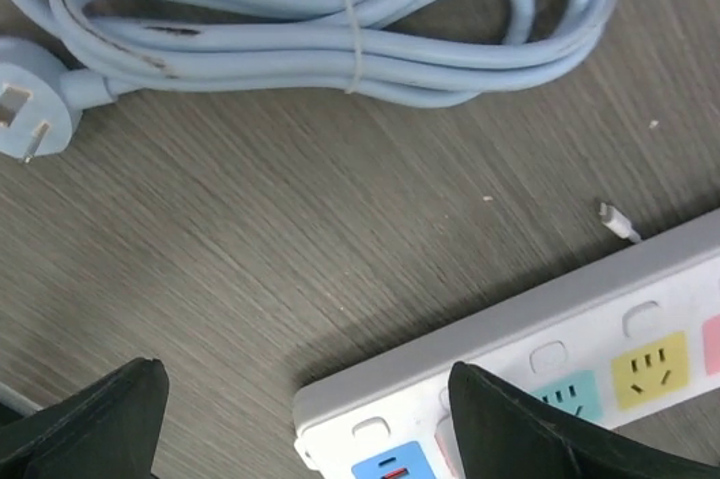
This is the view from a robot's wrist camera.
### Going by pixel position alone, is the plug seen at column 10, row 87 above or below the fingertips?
above

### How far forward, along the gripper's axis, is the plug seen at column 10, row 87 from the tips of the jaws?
7.7 cm

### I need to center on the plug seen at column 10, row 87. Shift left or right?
left

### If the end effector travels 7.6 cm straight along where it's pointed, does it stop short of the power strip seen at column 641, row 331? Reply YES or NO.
NO

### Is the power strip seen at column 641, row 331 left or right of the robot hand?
right

